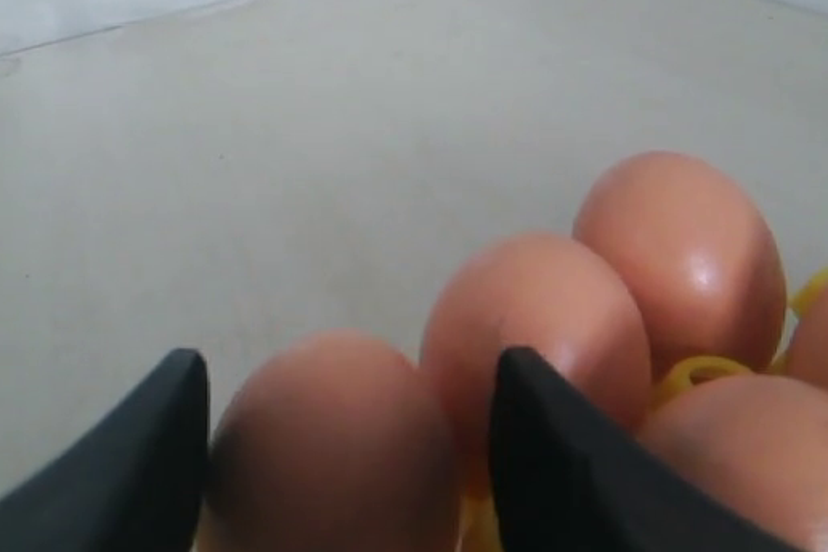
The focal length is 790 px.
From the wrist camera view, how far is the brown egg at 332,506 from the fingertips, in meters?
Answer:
0.019 meters.
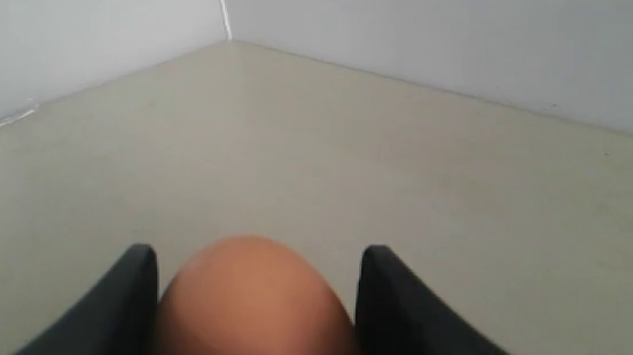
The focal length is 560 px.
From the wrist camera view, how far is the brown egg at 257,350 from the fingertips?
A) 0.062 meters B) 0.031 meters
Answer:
B
